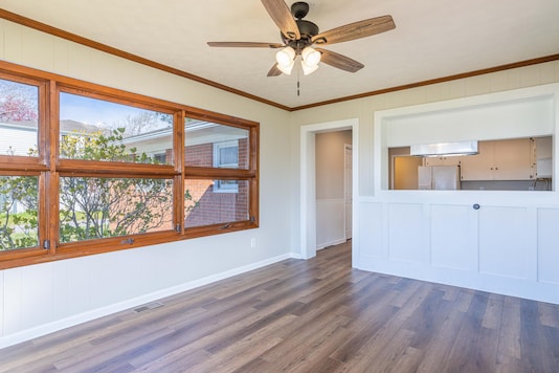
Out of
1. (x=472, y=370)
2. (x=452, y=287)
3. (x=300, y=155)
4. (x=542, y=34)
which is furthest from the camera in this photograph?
(x=300, y=155)

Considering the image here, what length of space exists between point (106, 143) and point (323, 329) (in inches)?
105

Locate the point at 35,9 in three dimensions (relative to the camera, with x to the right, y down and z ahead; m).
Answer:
(-1.86, -1.34, 2.28)

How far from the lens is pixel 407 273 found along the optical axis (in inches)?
166

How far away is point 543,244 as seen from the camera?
11.1ft

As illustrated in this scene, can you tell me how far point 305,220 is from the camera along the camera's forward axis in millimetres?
5166

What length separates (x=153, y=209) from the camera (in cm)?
336

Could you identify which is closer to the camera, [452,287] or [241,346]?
[241,346]

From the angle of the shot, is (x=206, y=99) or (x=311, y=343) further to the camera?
(x=206, y=99)

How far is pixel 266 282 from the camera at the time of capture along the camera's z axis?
394 centimetres

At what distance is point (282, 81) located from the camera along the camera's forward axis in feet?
12.7

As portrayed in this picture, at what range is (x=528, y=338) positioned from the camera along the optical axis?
8.50 feet

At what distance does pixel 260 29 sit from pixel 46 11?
1.65 metres

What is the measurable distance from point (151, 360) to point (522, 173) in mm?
6593

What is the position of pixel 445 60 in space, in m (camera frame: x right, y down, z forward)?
(1.74, -1.33, 3.32)

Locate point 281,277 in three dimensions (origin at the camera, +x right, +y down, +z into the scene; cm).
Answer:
(1, 121, 417)

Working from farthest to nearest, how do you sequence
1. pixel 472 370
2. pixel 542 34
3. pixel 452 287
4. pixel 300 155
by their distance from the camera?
pixel 300 155 > pixel 452 287 > pixel 542 34 > pixel 472 370

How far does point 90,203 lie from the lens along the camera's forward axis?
2.89m

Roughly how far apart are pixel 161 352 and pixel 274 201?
2.92m

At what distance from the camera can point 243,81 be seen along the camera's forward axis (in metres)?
3.89

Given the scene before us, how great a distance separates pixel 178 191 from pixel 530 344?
3492 mm

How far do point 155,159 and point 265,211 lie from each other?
1.91 metres

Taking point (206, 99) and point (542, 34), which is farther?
point (206, 99)
